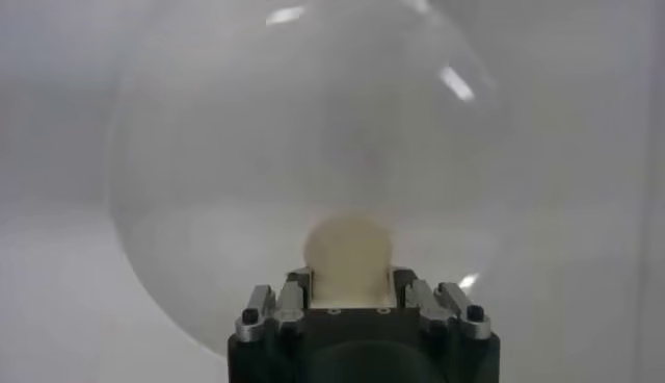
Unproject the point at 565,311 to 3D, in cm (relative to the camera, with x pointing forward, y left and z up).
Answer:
(34.4, -23.1, -11.7)

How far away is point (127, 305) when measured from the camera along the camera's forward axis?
0.268 metres

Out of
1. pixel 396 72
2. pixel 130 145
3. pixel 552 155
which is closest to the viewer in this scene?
pixel 130 145

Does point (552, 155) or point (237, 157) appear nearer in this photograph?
point (237, 157)

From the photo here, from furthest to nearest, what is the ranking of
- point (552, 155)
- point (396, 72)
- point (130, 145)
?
point (552, 155)
point (396, 72)
point (130, 145)

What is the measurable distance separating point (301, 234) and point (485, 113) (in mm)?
190

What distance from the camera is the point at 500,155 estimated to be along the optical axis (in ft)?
1.021

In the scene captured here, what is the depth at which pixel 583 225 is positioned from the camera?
338 mm

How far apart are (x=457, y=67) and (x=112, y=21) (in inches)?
10.54

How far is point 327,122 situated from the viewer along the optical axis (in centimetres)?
28.0

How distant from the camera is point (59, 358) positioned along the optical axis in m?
0.262

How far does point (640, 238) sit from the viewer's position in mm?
351

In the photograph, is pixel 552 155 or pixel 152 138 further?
pixel 552 155

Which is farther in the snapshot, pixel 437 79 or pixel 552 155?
pixel 552 155

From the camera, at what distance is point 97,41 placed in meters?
0.249

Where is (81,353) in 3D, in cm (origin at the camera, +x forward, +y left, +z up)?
(26.5, 19.8, -12.2)

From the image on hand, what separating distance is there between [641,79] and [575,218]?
0.487ft

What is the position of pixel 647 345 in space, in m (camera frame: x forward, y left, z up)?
(0.362, -0.329, -0.157)

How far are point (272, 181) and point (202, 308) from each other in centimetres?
11.4

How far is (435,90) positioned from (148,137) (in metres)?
0.229

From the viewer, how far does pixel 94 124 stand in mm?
253

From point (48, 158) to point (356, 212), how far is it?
0.236 m

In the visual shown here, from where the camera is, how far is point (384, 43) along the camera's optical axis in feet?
0.903
